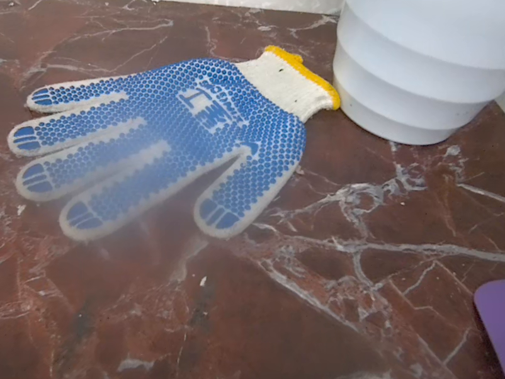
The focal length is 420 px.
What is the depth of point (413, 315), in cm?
20.6
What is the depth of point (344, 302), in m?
0.207
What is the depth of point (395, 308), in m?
0.207
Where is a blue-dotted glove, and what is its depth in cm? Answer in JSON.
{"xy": [131, 136], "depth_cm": 26.5}
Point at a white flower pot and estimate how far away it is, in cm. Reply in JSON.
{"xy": [449, 21], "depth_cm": 22.1}
